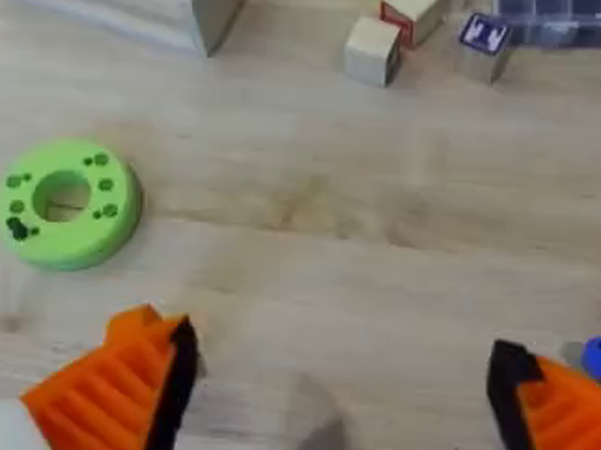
**Question:** Before the grasp: does the lime-green disc @ <62, 245> fit within a 4.7 inches grip aperture? True or false?
**Answer:** True

